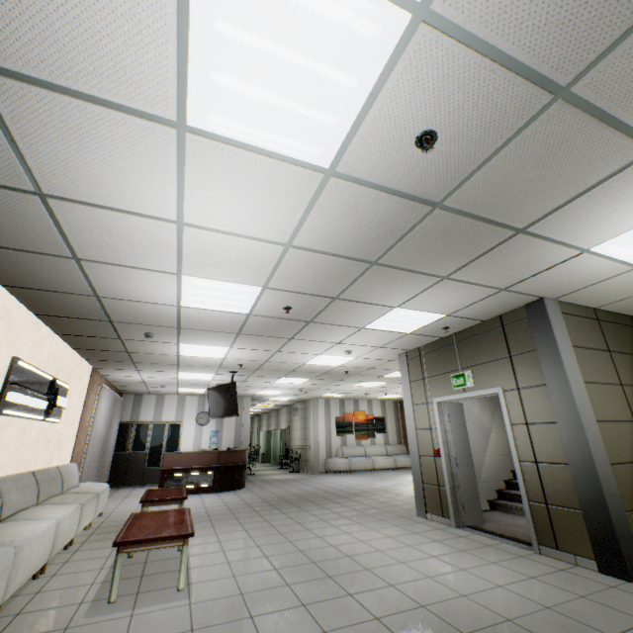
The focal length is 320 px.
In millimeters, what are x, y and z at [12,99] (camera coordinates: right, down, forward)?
(-1700, -1214, 1770)

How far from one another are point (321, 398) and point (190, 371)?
7.89 metres

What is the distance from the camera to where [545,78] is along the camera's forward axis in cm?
174

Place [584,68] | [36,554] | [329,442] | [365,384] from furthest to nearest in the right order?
[329,442], [365,384], [36,554], [584,68]

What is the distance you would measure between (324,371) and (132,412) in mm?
8349

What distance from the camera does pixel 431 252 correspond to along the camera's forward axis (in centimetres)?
335

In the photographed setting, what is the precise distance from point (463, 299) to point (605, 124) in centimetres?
270

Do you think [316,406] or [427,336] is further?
[316,406]

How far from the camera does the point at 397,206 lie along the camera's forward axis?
8.73ft

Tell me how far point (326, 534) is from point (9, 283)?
572 cm

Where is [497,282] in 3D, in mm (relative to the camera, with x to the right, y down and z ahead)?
(2301, -435, 4035)

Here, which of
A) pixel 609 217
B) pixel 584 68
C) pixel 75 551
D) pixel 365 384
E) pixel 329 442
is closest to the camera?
pixel 584 68

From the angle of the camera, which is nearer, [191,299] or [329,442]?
[191,299]

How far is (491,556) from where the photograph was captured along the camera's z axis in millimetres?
4125

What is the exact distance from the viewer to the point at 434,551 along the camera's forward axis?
4.35 m

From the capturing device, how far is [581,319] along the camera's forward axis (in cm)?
472

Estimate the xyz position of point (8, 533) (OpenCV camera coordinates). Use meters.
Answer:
(-3.22, 2.27, 3.30)

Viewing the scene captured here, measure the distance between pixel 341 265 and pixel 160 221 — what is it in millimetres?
1844

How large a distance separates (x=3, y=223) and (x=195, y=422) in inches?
462

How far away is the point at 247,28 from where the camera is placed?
1487 mm

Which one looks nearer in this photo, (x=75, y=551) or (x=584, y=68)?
(x=584, y=68)

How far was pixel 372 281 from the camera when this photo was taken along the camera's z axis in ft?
12.9

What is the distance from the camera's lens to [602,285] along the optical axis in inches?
165
